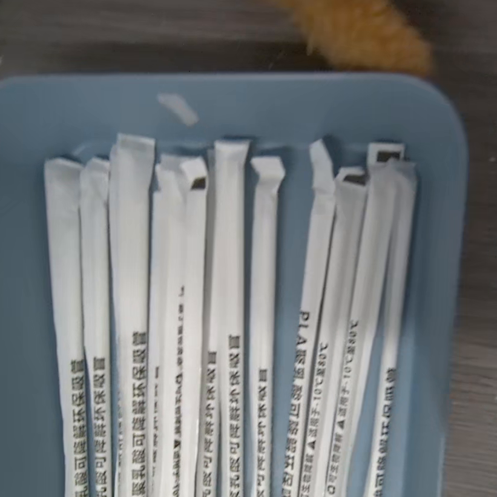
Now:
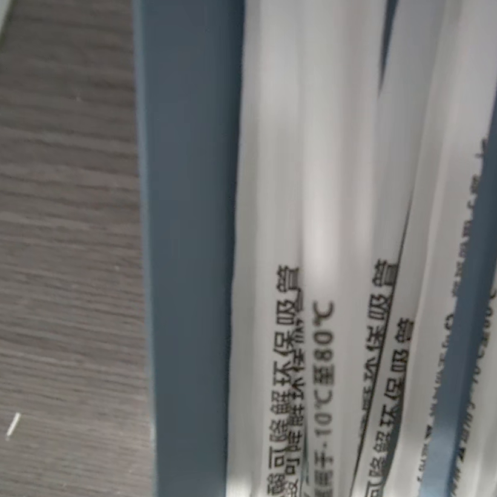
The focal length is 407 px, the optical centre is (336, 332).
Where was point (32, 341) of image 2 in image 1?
out of view
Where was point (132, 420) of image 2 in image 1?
out of view
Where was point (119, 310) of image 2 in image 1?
out of view
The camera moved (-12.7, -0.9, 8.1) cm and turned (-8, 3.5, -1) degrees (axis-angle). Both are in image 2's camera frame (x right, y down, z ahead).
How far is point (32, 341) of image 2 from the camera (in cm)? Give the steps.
Same point in image 1: out of view, so can't triangulate
Estimated depth ≈ 12.2 cm
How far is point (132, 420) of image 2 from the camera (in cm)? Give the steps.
Same point in image 1: out of view, so can't triangulate
Estimated depth ≈ 12.7 cm
